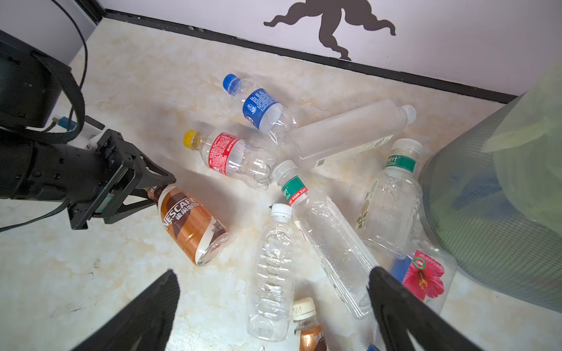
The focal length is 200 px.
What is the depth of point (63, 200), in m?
0.203
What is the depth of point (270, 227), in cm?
31.7
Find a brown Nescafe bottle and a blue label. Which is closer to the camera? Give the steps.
Brown Nescafe bottle: at (200, 234), depth: about 24.9 cm
Blue label: at (260, 100), depth: about 31.8 cm
Depths: 24.9 < 31.8
Closer: brown Nescafe bottle
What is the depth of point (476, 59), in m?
0.357
